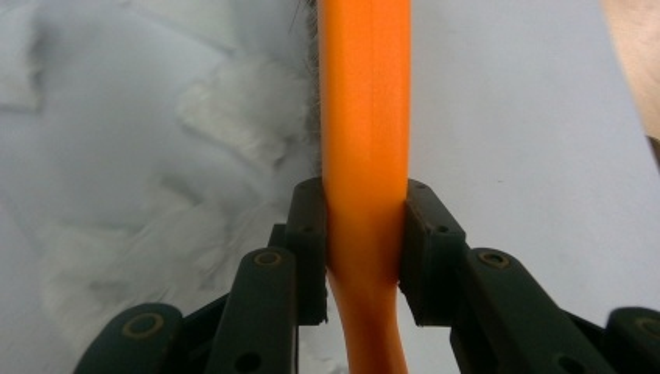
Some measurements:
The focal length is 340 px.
* **farthest of the orange brush at x=363, y=109 and the surface at x=231, y=253:** the surface at x=231, y=253
* **the surface at x=430, y=335 camera depth:** 17 centimetres
* **point-to-point distance the surface at x=95, y=122–the orange brush at x=363, y=109:** 11 centimetres
* **range to the surface at x=237, y=165:** 15 centimetres
* **estimated 3D distance, the surface at x=231, y=253 to the surface at x=310, y=117:** 7 centimetres
* **front-most of the surface at x=550, y=175, the surface at x=95, y=122:** the surface at x=95, y=122
* **more remote of the surface at x=469, y=337 and the surface at x=310, y=117:** the surface at x=310, y=117
* **the surface at x=430, y=335 to the surface at x=469, y=337 dist:** 12 centimetres
